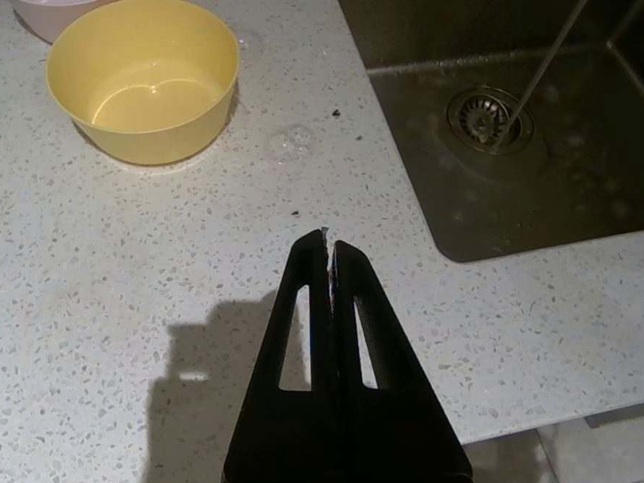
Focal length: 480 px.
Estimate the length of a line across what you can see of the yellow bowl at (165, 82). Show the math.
Actual size ≈ 12.1 cm
Opposite edges: (47, 82), (235, 82)
Size in the image = 235 − 47 = 188 px
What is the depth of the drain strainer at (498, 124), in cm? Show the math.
Actual size ≈ 11.7 cm
Opposite edges: (450, 100), (529, 140)
Size in the image = √((529 − 450)² + (140 − 100)²) = 89 px
Distance = focal length × actual size / size in the image = 480 × 11.7 / 89 = 63.1 cm
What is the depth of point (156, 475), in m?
0.240
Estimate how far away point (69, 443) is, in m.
0.245
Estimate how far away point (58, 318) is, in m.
0.274
